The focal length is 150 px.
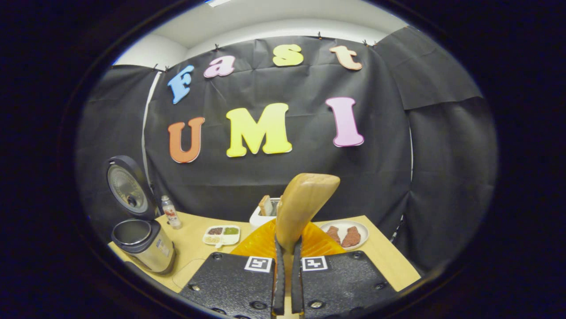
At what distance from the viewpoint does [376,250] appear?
30.9cm

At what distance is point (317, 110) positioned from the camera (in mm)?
685

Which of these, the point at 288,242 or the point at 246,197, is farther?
the point at 246,197

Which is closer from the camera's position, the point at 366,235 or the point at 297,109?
the point at 366,235

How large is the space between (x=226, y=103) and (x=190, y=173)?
503mm

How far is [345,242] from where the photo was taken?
391mm

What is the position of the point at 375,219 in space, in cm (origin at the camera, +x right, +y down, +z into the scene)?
(56.2, 39.8, 67.9)

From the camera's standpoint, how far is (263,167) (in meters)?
0.715

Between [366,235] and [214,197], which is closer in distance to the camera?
[366,235]

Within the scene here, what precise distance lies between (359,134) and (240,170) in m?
0.661

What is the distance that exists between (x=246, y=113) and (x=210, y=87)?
0.345m

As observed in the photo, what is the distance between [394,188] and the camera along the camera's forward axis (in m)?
0.650

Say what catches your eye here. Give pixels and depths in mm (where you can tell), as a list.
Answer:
- small bottle (170, 212): 466 mm
- cooker (141, 241)
- spoon (304, 206): 88 mm

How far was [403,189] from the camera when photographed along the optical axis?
2.112ft

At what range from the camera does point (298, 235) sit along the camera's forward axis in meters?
0.094

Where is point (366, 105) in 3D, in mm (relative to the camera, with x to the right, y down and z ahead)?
(469, -368, 646)

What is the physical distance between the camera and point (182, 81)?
2.116ft

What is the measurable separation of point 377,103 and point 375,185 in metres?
0.545
